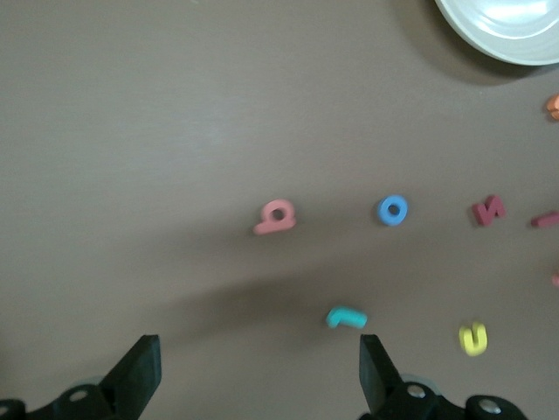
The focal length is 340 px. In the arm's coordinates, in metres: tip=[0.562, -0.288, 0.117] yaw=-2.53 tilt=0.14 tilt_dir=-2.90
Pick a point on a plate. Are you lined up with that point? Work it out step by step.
Plate: pixel (515, 31)
Spot straight below the gripper: (250, 267)
Offset right in the image: about 0.233 m
Offset up in the image: about 0.195 m
Image right, in the arm's axes = (cos(yaw), sin(yaw)) = (cos(-2.53), sin(-2.53)) = (-0.819, -0.574)
Image up, in the arm's axes = (-sin(yaw), cos(yaw)) = (0.574, -0.819)
Move = offset right * image right + offset up * image up = 0.233 * (-0.819, -0.574) + 0.195 * (0.574, -0.819) = (-0.079, -0.293) m
New position = tip + move = (0.562, -0.288) + (-0.079, -0.293) = (0.483, -0.581) m
Length of the move = sqrt((-0.079)^2 + (-0.293)^2) = 0.303 m
Lined up (within 0.02 m)? 0.303 >= 0.02, so no
